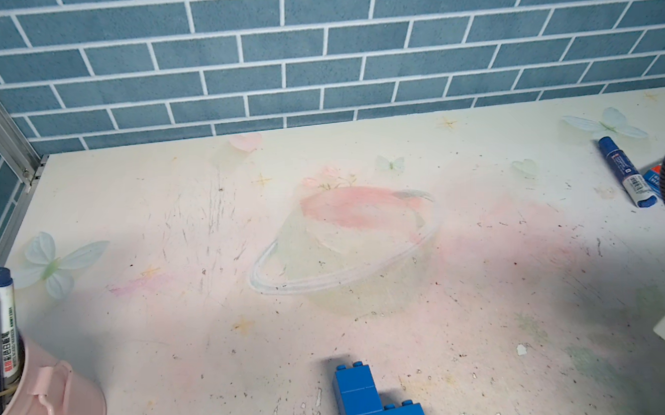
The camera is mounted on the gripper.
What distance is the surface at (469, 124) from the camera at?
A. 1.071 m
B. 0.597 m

B.

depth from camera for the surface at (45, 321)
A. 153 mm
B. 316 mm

B.

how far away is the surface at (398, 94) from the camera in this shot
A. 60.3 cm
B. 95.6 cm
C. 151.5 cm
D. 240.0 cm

A.

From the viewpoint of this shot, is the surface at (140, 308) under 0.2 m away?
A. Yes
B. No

B.

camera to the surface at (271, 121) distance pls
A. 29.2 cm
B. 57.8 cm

B.

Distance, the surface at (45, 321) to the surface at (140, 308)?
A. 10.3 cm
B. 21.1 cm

A.

